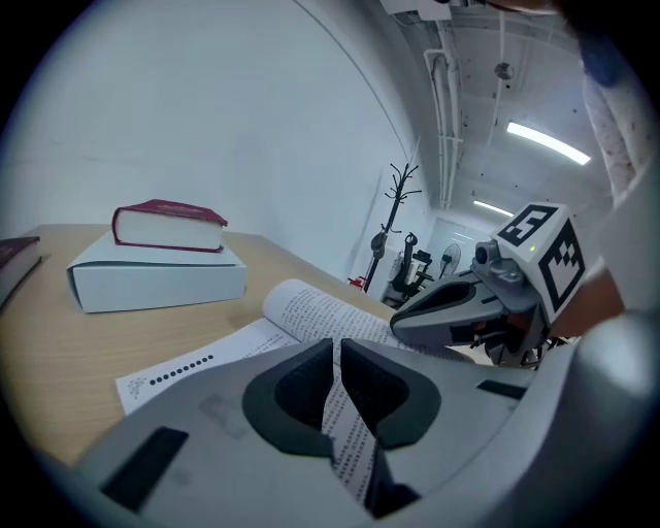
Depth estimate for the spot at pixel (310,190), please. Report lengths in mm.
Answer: Seen from the camera, the spot at pixel (310,190) lies at a depth of 878 mm.
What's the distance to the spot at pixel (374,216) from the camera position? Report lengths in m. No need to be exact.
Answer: In camera coordinates, the spot at pixel (374,216) has a depth of 1.64 m.
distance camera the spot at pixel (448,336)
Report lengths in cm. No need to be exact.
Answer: The spot at pixel (448,336) sits 11 cm from the camera.
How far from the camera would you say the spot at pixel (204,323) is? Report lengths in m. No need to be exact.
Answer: From where the picture was taken, the spot at pixel (204,323) is about 0.15 m away.
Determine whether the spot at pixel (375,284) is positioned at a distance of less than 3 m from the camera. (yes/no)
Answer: Yes
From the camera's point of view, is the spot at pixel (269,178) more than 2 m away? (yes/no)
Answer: No
